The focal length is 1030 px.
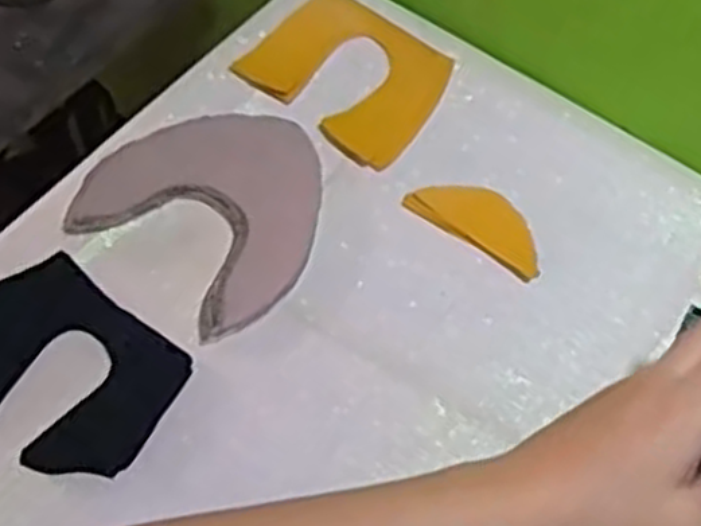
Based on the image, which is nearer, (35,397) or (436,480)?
(436,480)

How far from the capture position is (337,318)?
2.378 feet

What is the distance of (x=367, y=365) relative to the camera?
0.704 m

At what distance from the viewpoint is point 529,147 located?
797mm

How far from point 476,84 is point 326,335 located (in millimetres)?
249

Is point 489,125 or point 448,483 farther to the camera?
point 489,125

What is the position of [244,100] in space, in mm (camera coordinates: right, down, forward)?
(-85, -130, 835)

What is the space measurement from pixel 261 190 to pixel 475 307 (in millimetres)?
184

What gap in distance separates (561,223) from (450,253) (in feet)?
0.285

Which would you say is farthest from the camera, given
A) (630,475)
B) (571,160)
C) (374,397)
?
(571,160)

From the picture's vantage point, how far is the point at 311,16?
85.3 cm

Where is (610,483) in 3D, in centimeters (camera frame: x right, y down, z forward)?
(9.5, 8.1, 37.0)

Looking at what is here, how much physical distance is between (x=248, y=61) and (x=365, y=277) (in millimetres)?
218

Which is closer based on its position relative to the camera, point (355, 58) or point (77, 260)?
point (77, 260)

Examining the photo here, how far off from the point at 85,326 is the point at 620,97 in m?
0.444

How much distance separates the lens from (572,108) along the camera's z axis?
0.824 m

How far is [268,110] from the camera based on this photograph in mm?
809

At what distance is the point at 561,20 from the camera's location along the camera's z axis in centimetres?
79.7

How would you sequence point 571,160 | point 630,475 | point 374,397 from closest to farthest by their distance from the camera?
point 630,475 → point 374,397 → point 571,160

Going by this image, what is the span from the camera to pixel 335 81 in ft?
2.711

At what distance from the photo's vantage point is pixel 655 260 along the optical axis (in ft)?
2.408

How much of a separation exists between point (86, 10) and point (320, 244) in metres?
0.317

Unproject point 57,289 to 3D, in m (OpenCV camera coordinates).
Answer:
(-0.204, 0.019, 0.725)
